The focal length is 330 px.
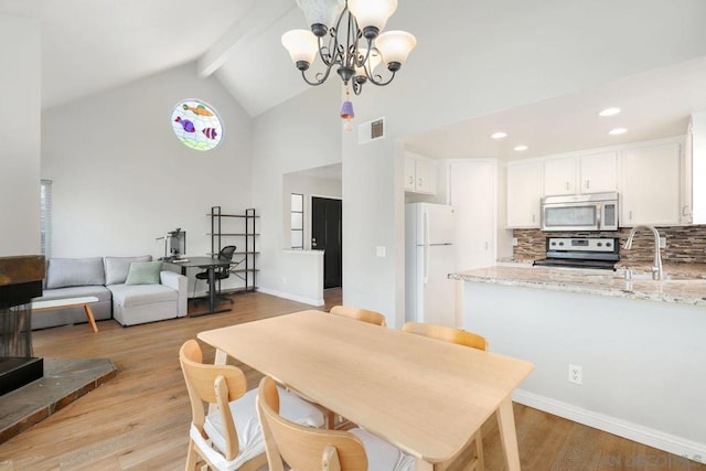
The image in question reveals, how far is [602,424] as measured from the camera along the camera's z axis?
2.08 m

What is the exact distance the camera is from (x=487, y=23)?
2592 millimetres

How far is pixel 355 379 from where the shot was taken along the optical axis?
4.00ft

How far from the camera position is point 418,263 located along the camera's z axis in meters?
3.57

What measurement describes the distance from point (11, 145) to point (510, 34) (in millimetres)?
3803

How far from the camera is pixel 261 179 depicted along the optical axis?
267 inches

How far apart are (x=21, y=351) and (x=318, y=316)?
236 cm

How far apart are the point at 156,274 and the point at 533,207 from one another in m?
5.49

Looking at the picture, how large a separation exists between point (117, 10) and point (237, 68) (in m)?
2.86

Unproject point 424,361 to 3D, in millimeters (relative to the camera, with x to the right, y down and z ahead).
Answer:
(303, 536, 1407)

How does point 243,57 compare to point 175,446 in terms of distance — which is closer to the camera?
point 175,446

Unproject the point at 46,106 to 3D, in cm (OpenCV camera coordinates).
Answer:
(-436, -184, 470)

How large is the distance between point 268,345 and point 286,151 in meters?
5.09

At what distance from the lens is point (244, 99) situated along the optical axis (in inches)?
263

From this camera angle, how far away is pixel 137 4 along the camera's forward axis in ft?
11.1

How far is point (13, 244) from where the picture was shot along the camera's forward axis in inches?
97.2

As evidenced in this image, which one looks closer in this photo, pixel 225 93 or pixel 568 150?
pixel 568 150

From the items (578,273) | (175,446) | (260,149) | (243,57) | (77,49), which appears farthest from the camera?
(260,149)

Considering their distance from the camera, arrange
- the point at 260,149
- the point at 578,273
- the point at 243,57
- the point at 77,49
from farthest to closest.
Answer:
the point at 260,149 → the point at 243,57 → the point at 77,49 → the point at 578,273

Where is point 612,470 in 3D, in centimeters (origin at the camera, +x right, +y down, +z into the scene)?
(134, 121, 170)

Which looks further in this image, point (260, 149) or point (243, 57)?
point (260, 149)

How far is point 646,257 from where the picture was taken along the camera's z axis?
11.8ft

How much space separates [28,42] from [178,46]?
2.64m
